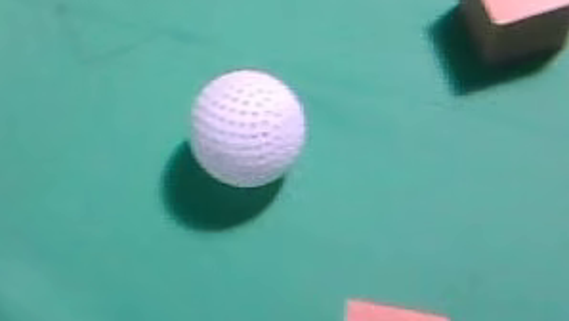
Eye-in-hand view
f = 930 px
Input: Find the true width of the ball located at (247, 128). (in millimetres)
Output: 39 mm
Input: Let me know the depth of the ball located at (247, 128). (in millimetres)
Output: 309 mm
